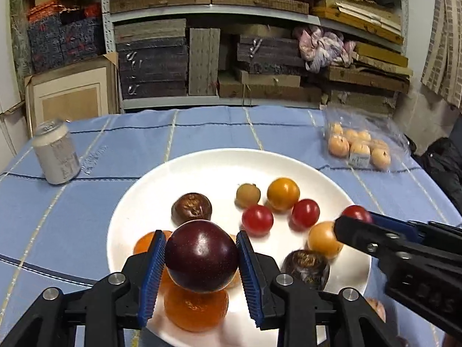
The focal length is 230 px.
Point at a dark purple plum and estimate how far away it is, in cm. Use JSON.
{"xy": [201, 255], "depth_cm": 10.0}
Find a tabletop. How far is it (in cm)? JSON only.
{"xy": [27, 241], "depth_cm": 21.5}
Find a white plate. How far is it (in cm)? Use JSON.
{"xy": [141, 193], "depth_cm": 24.5}
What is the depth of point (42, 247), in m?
0.21
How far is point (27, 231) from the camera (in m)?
0.23
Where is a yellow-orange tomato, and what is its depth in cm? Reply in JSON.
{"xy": [283, 193], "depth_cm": 23.0}
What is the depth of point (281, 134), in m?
0.41
